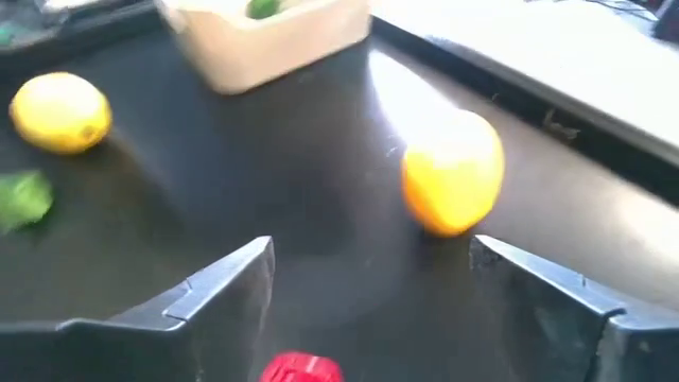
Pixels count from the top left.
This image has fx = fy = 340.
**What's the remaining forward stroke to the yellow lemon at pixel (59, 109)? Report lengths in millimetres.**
150 mm forward.

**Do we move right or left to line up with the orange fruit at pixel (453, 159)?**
The answer is right.

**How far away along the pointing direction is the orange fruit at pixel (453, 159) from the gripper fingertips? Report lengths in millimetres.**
The orange fruit at pixel (453, 159): 84 mm.

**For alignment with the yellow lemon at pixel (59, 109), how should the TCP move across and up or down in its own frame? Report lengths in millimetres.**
Go 214 mm to the left and 25 mm up.

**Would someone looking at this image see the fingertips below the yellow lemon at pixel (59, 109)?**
Yes.

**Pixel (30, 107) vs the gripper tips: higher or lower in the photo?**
Pixel (30, 107) is higher in the photo.

